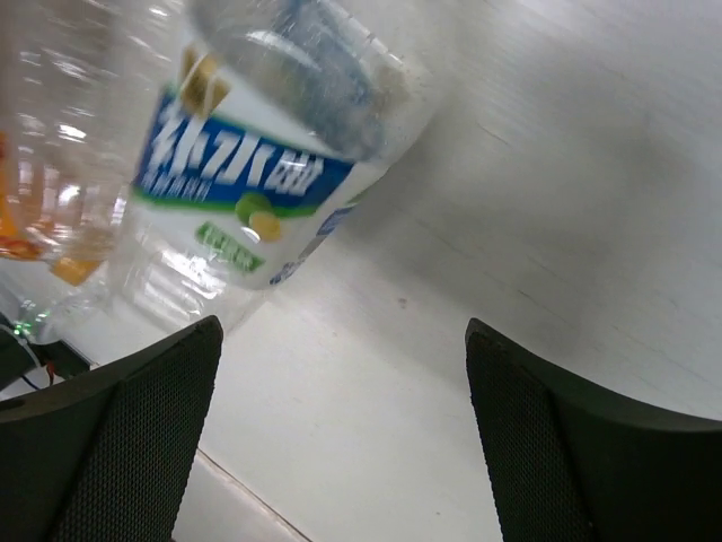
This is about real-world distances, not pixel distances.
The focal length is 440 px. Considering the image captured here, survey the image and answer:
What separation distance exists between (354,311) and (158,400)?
0.129 meters

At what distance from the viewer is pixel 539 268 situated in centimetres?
16.1

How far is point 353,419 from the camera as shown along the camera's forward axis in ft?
0.914

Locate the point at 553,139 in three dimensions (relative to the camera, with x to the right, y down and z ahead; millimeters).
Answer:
(60, -43, 136)

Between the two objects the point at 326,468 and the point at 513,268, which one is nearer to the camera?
the point at 513,268

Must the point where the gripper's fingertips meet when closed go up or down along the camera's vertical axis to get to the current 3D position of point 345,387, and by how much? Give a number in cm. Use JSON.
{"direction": "down", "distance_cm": 4.9}

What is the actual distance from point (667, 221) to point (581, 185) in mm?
27

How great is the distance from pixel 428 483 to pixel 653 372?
0.536 feet

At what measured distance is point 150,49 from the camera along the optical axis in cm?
19.3

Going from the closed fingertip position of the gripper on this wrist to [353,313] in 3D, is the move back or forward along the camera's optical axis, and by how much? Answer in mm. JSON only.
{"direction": "forward", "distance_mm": 76}

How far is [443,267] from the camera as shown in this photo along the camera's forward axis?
0.598 feet

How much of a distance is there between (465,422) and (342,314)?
8.5cm

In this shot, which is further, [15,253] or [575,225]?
[15,253]

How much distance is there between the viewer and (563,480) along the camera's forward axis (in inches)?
3.00

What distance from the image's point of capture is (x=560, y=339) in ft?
0.568

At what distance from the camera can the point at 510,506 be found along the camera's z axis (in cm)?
10.3

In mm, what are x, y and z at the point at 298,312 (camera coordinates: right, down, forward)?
(-35, 19, 248)

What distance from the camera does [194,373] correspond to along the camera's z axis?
4.94 inches

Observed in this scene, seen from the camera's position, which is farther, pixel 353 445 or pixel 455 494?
pixel 353 445

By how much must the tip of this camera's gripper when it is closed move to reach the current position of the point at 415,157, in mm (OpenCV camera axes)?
(26, -61, 13)

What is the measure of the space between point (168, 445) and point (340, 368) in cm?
15.2

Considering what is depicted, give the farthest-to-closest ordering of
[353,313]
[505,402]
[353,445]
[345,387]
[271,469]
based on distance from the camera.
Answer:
1. [271,469]
2. [353,445]
3. [345,387]
4. [353,313]
5. [505,402]

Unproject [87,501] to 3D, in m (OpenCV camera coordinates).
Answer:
(-0.049, 0.040, 0.078)

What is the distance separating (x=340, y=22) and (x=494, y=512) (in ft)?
0.866

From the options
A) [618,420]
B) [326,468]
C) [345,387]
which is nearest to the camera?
[618,420]

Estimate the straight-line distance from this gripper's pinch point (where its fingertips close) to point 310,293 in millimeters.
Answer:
86

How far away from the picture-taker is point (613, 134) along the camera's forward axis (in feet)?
0.419
